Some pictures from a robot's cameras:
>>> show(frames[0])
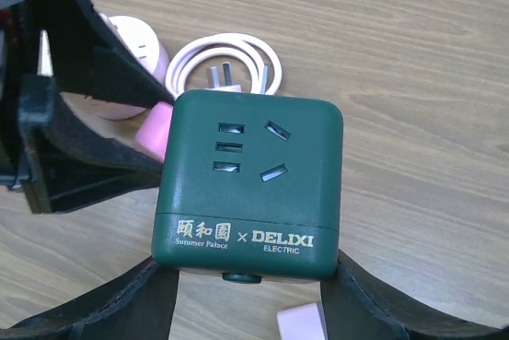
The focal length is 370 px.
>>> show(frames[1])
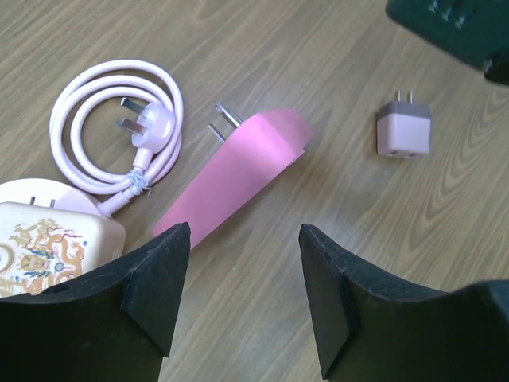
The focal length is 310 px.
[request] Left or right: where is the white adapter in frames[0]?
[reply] left
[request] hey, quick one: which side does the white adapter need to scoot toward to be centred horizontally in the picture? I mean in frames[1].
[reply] left
